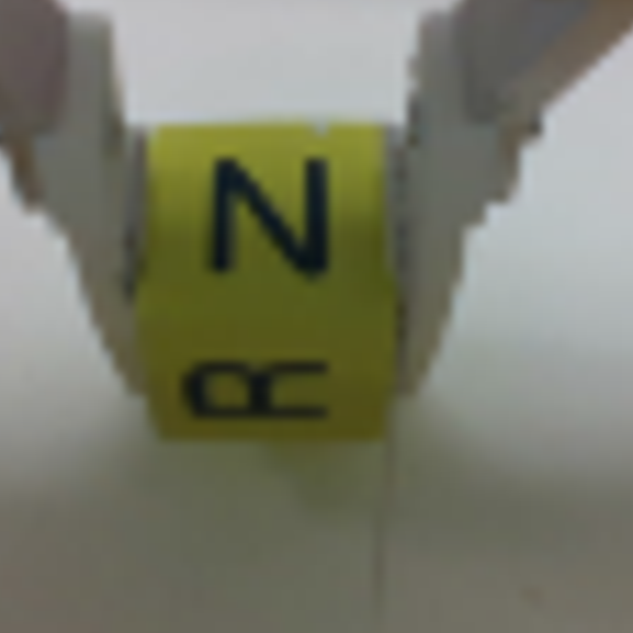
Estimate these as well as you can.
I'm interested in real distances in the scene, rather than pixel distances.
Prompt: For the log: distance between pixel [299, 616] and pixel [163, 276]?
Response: approx. 0.056 m

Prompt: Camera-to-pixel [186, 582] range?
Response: approx. 0.184 m

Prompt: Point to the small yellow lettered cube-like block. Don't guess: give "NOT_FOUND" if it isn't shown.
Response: [265, 276]

